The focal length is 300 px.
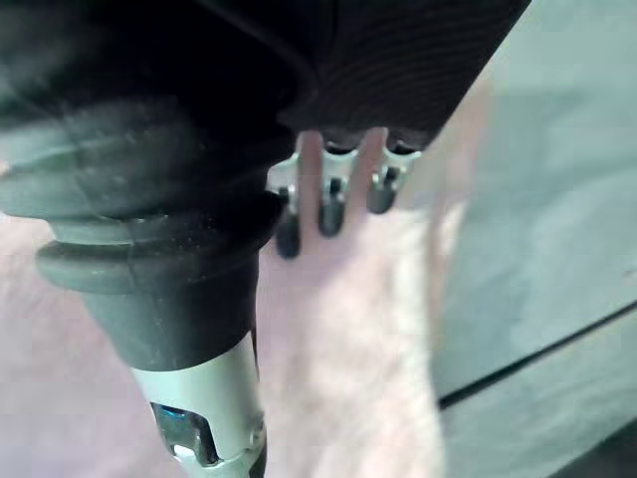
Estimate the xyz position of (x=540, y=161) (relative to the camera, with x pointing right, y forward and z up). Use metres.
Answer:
(0.184, 0.240, 0.072)

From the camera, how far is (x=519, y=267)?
0.273m

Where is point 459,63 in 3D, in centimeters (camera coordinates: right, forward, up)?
(3.3, 6.6, 4.2)

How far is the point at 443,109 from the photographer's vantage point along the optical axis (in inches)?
3.21

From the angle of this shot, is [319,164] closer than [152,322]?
No

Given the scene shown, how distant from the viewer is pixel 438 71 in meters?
0.067

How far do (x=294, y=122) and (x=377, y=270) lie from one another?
0.164 m

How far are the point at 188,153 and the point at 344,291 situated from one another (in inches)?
7.07

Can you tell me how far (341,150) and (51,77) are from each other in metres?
0.099

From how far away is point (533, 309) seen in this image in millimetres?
301

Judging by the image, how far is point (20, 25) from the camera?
3.6 centimetres

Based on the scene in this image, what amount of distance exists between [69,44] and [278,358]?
20.6cm

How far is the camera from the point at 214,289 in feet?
0.219

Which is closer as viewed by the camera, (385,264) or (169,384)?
(169,384)

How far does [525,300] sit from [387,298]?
15.9 cm

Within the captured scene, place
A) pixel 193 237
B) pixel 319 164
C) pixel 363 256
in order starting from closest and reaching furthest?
pixel 193 237 < pixel 319 164 < pixel 363 256

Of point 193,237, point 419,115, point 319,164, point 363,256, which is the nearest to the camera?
point 193,237

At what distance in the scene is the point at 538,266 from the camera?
282 mm

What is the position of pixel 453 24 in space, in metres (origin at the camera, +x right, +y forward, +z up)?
(0.027, 0.056, 0.042)

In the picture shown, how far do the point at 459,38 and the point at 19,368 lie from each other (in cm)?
24.1

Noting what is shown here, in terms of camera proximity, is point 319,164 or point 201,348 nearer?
point 201,348

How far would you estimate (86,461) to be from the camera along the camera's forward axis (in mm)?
192

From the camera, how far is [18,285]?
151 millimetres
